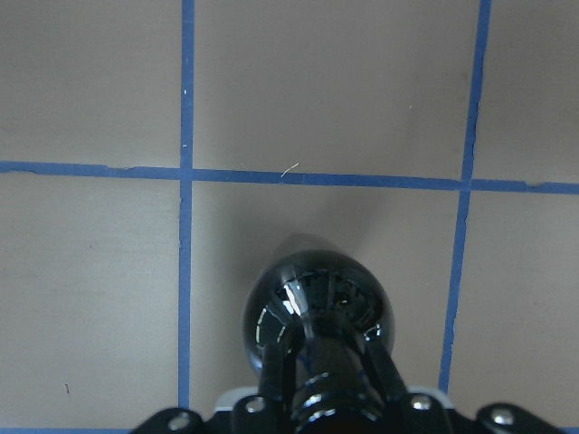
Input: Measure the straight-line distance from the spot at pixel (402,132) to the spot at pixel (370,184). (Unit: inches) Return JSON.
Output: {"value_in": 2.0}
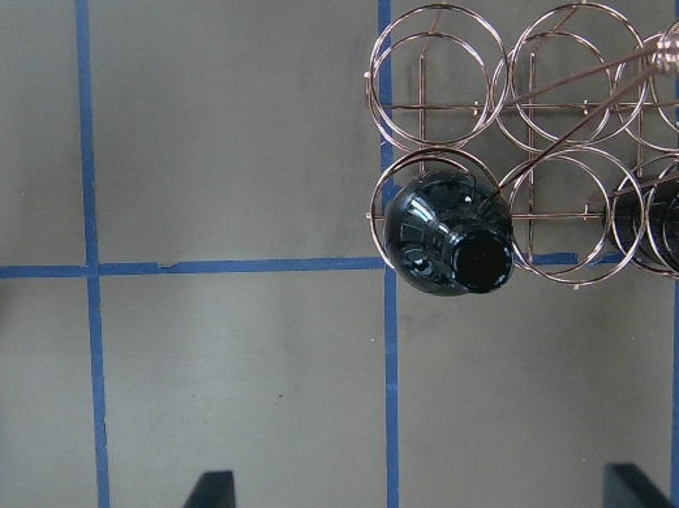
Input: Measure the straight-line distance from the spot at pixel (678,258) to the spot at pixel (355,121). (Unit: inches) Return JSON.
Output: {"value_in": 10.1}
